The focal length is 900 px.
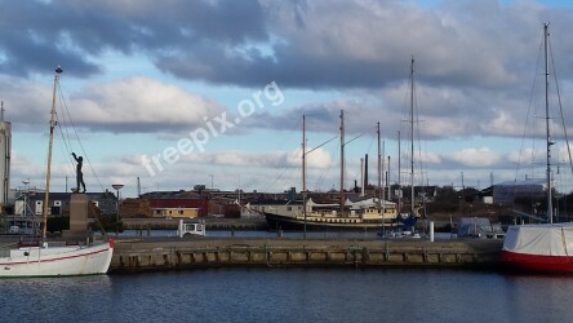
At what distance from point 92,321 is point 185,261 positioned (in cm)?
2111

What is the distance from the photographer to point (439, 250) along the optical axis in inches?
2239

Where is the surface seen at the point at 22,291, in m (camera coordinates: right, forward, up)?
(-12.57, 42.35, -6.18)

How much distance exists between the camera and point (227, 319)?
34895 millimetres

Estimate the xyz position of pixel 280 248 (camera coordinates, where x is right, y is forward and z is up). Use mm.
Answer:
(-379, 57105, -5530)

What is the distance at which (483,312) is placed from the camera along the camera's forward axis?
125ft

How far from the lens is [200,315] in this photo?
35.8m

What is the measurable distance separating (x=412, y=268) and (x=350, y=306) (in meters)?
17.5

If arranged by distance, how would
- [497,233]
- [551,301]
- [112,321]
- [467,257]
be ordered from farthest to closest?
[497,233], [467,257], [551,301], [112,321]

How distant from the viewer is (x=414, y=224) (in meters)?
80.1

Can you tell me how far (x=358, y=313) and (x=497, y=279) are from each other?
52.5ft

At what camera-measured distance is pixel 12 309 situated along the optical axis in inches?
1442

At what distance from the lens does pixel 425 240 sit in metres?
59.6

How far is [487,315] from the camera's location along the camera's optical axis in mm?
36860

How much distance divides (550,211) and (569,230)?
540 centimetres

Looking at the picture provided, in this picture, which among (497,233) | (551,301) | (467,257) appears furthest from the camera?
(497,233)

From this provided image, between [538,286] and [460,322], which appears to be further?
[538,286]

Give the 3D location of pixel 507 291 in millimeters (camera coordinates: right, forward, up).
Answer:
(11006, 45339, -6468)

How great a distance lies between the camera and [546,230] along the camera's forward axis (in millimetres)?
52234

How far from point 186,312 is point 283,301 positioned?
17.9ft

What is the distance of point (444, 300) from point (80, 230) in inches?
1106

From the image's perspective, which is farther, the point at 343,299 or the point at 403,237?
the point at 403,237

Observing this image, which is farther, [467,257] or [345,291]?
[467,257]
